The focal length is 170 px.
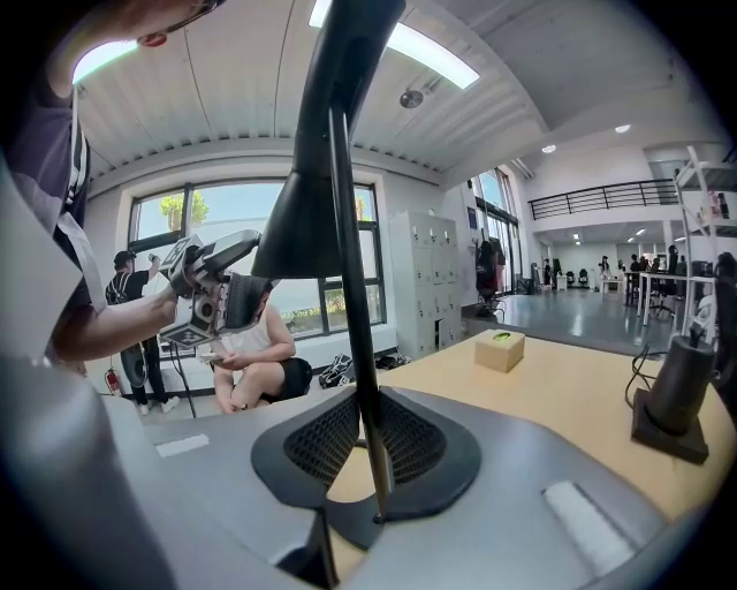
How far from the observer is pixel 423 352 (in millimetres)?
2063

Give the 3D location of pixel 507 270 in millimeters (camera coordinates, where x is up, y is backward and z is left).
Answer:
(850, -4232, -3982)

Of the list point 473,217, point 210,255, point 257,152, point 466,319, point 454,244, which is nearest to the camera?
point 210,255

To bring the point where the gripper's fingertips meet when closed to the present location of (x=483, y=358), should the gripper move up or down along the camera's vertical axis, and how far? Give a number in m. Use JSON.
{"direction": "down", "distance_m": 0.137}

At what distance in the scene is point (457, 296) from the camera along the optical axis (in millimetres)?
2280

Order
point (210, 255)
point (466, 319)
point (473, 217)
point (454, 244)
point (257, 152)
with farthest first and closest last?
point (473, 217) > point (466, 319) > point (454, 244) > point (257, 152) > point (210, 255)

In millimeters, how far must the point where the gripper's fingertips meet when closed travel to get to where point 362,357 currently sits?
21

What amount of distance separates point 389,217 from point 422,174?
3.419 feet

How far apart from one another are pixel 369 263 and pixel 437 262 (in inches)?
38.09

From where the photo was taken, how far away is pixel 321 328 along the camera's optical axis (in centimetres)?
231.0

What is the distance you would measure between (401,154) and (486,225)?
9.641 feet

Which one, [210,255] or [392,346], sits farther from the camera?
[392,346]

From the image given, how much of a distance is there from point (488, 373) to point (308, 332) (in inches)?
84.77

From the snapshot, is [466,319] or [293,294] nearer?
[293,294]

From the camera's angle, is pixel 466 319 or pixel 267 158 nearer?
pixel 267 158

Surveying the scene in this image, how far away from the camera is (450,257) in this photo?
218.9 centimetres

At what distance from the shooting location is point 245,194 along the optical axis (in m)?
1.73

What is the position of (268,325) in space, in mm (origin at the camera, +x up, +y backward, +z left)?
(-142, -874, 549)

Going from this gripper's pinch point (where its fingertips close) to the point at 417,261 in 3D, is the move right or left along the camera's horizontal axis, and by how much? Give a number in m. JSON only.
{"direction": "right", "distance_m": 0.564}

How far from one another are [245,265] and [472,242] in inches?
149.44

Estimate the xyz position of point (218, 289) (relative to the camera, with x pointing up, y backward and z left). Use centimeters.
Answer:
(1.4, -20.1, 21.3)

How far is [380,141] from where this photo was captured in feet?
5.80

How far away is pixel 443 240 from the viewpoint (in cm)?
212.7

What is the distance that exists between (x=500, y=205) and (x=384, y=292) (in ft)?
15.45

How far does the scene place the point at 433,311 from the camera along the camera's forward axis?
6.856 ft

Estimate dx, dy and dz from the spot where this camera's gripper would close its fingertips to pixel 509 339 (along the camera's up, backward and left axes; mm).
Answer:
(-75, -361, -460)

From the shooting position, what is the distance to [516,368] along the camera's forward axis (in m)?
0.43
